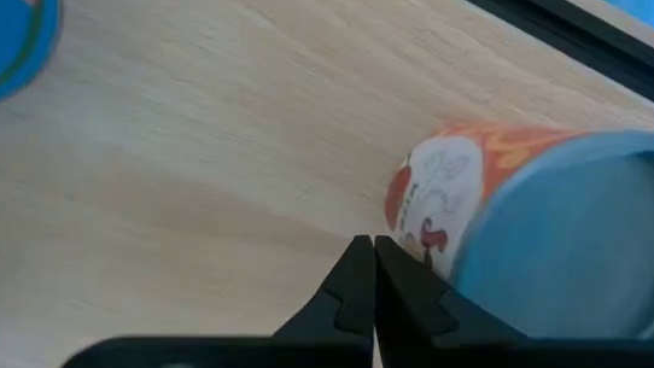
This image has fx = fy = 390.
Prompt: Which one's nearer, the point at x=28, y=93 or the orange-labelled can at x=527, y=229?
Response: orange-labelled can at x=527, y=229

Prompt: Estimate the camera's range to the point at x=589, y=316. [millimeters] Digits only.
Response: 100

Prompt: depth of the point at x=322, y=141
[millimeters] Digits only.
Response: 127

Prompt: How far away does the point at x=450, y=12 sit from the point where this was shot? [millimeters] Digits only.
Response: 123

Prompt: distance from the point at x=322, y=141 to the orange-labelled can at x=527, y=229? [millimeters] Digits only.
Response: 65

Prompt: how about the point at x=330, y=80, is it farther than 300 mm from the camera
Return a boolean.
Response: false

